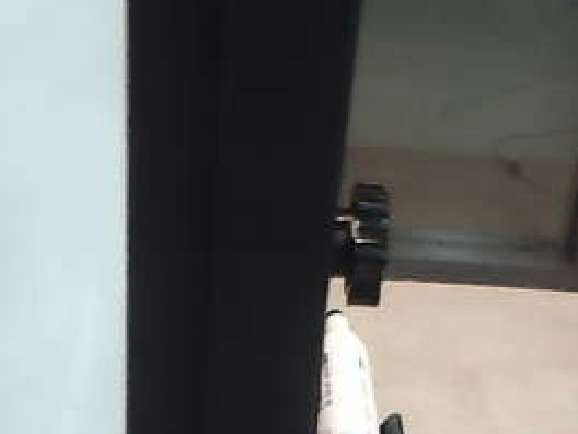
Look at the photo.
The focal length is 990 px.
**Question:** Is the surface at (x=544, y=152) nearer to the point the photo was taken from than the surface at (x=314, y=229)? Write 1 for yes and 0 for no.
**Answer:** 0

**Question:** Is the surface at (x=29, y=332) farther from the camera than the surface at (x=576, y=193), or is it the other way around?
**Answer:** The surface at (x=576, y=193).

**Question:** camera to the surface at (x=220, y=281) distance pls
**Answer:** ~6.6 inches.

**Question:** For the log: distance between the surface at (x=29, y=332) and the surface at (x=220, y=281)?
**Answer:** ~1.7 inches.

